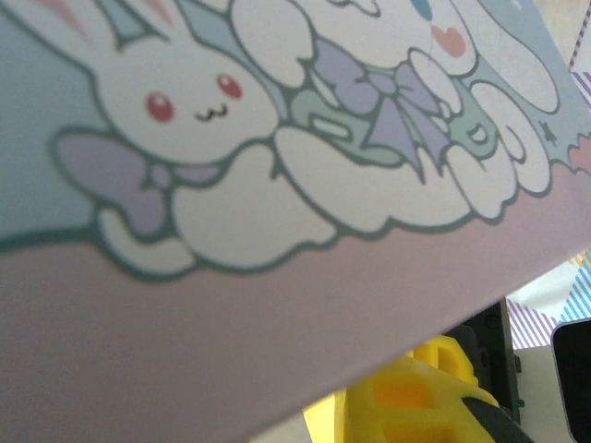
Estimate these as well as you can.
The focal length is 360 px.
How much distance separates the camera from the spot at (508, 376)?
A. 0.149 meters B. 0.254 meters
A
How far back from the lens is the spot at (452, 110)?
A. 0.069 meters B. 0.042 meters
A
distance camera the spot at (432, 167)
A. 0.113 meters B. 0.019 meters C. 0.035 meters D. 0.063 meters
D
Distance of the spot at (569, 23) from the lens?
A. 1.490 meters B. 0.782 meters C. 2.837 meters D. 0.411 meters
D
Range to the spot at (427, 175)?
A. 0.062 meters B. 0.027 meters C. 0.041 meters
A
